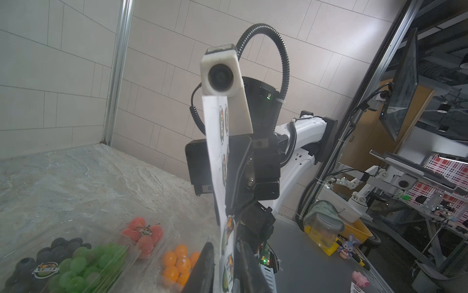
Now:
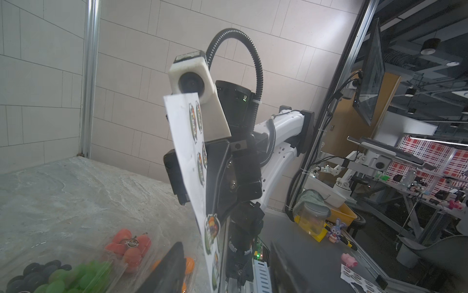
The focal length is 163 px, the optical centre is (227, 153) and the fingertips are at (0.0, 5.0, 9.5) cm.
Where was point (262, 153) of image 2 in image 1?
[282, 154]
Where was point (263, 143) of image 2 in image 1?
[282, 145]
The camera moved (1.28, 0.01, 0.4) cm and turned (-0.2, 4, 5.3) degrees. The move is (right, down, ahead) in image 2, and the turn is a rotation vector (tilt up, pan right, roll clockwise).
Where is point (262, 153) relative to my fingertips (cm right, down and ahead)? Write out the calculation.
Match in image 1: (282, 154)
Lens distortion: small
With the camera's turn undone = (282, 154) rotated by (0.2, -4, -5.3) degrees = (269, 149)
Parallax in x = 269 − 262 = 7 px, too small to triangulate
Estimated depth ≈ 30.3 cm
Right of the camera = (x − centre x) × depth ÷ focal length = (262 − 227) × 30.3 ÷ 163 = 6.5 cm
Down from the camera = (y − centre y) × depth ÷ focal length = (153 − 153) × 30.3 ÷ 163 = 0.0 cm
Offset = (right, down, depth) − fingertips = (6.5, 0.0, 30.3) − (0.0, 5.0, 9.5) = (6.5, -5.0, 20.8) cm
Is that point where the fingertips would close? no
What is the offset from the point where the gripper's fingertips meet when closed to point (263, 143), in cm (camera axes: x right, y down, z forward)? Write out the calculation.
Match in image 1: (282, 145)
Lens distortion: small
With the camera's turn undone = (282, 145) rotated by (0.2, -4, -5.3) degrees = (269, 140)
Parallax in x = 269 − 263 = 6 px, too small to triangulate
Estimated depth ≈ 30.4 cm
Right of the camera ≈ 6.7 cm
Down from the camera ≈ -1.7 cm
Offset = (right, down, depth) − fingertips = (6.7, -1.7, 30.4) − (0.0, 5.0, 9.5) = (6.7, -6.7, 20.9) cm
Is that point where the fingertips would close? no
